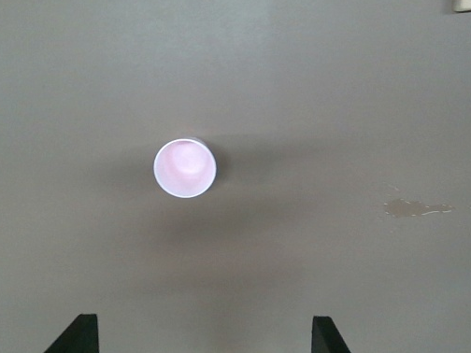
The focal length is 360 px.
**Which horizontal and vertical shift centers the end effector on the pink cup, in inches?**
I'd say 2.2 inches left and 2.6 inches up.

